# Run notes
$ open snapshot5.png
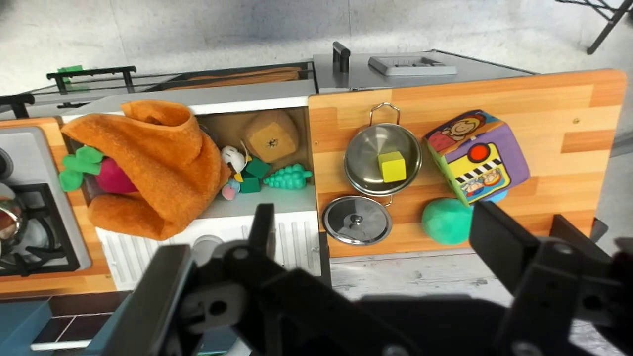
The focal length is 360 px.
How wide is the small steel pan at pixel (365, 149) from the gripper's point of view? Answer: 10.2 cm
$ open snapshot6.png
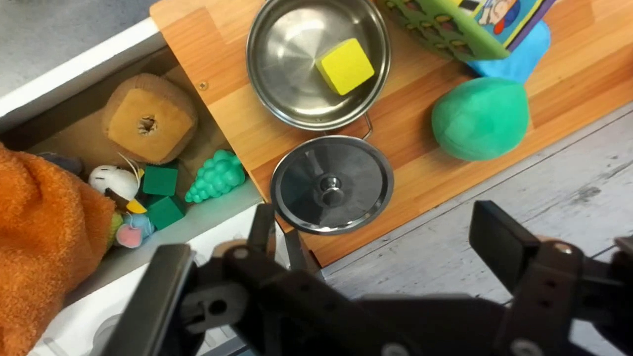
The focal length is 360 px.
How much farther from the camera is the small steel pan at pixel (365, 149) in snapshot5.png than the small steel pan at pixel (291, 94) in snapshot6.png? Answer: 21.0 cm
